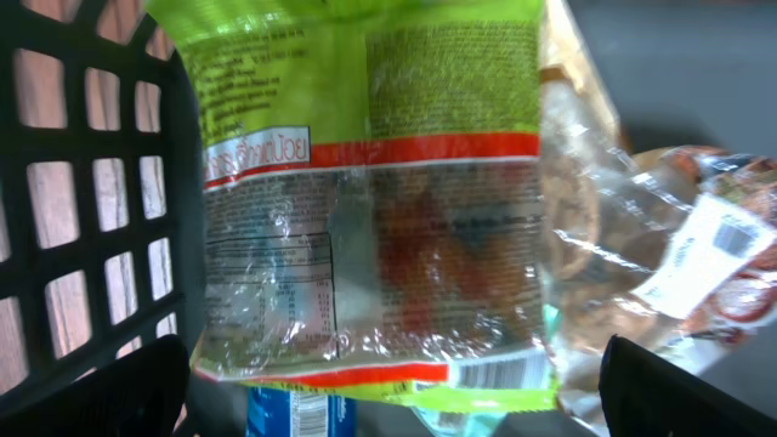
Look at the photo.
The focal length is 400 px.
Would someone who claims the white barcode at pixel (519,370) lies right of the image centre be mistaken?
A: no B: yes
A
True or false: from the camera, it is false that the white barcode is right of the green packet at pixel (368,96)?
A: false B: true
A
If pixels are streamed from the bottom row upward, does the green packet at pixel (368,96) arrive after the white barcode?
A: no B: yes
B
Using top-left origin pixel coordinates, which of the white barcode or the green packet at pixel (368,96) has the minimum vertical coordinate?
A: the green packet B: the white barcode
A
